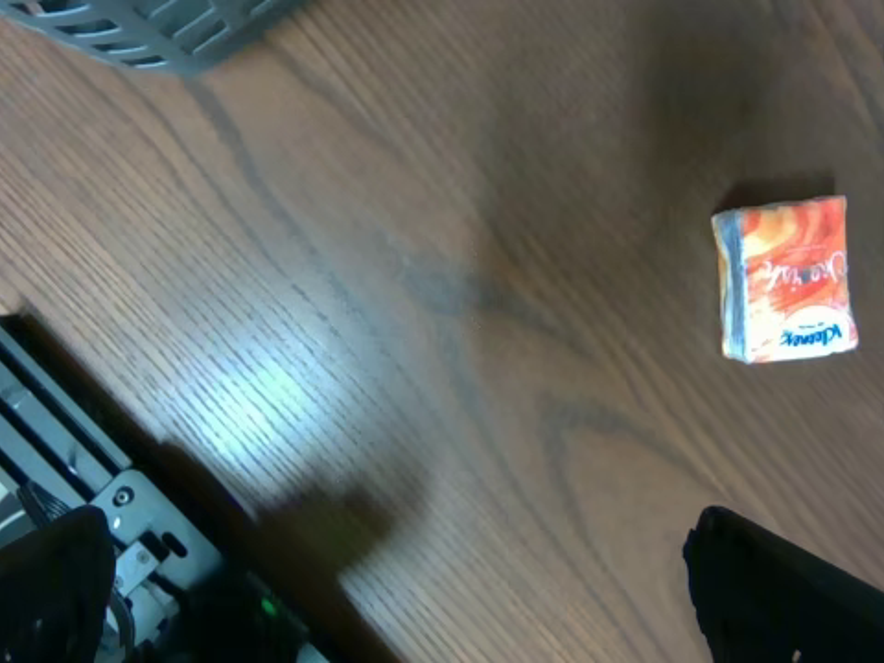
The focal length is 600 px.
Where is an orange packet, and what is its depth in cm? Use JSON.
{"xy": [781, 240], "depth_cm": 26.9}
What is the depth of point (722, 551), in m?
0.086
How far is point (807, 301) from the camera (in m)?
0.271
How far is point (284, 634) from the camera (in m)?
0.301
